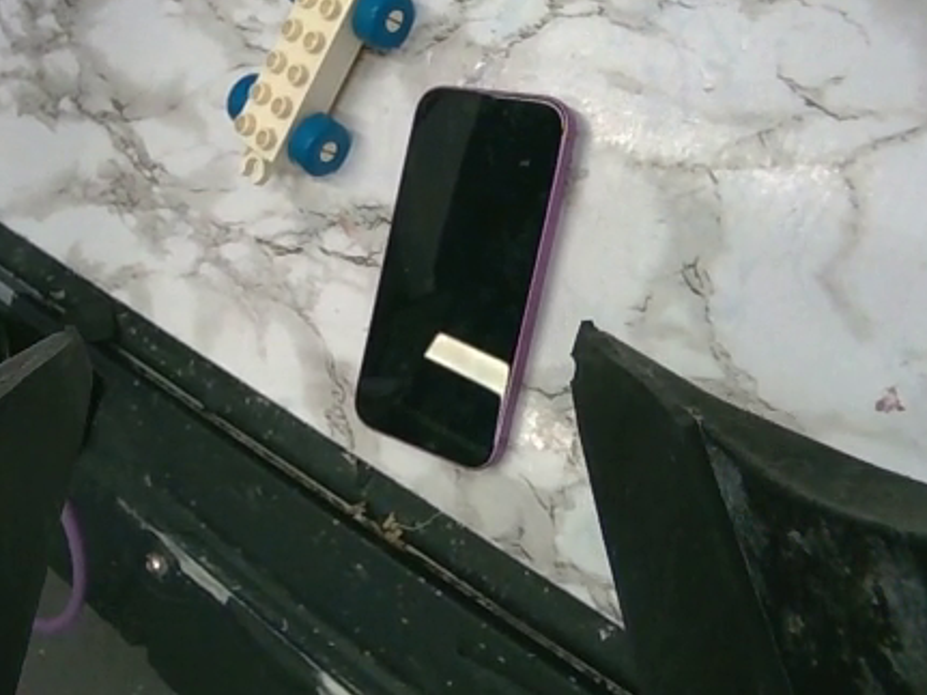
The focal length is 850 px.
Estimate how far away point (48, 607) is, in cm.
47.7
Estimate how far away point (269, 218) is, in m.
0.414
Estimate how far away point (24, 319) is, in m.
0.522
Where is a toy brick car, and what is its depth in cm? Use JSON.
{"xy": [345, 11], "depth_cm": 36.4}
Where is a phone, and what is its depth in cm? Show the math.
Pixel: (489, 153)
Opposite edges: (424, 448), (502, 92)
Span in pixels = sqrt((502 - 424)^2 + (448 - 92)^2) = 364 px
Real span ≈ 14.5 cm
Depth = focal length * real span / span in pixels = 850 * 14.5 / 364 = 33.9 cm
